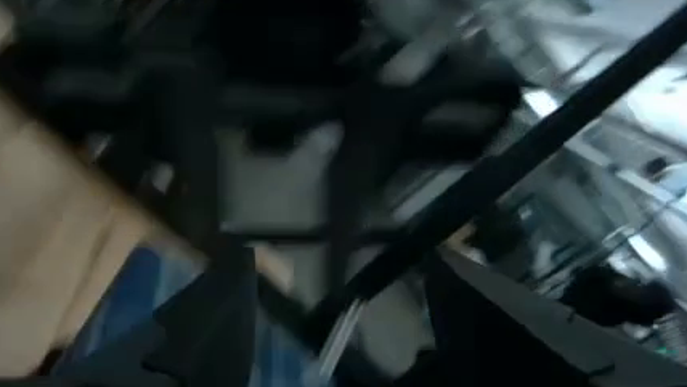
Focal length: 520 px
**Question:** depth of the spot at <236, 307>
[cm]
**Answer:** 8cm

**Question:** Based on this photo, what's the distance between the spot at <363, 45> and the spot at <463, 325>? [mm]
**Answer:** 138mm

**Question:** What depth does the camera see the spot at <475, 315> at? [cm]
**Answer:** 8cm

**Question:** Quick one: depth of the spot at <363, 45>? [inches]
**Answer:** 8in

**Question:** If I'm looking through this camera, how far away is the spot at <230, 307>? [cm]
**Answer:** 8cm

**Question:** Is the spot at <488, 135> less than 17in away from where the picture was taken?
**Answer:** yes

